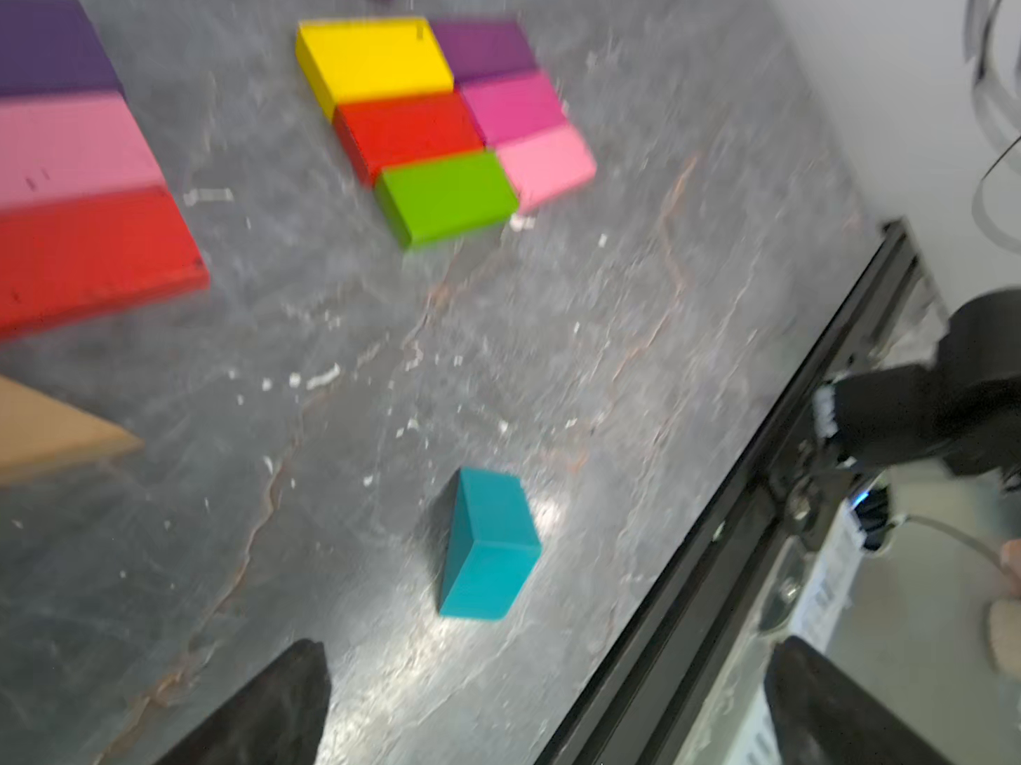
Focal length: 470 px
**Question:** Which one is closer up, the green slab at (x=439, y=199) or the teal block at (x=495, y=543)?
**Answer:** the teal block

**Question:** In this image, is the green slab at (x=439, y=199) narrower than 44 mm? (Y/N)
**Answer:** Y

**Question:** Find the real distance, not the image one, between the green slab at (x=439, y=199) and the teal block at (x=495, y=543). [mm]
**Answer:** 141 mm

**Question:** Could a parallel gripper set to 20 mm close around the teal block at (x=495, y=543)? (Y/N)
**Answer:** N

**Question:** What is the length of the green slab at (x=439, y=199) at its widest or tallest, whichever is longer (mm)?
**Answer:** 62 mm

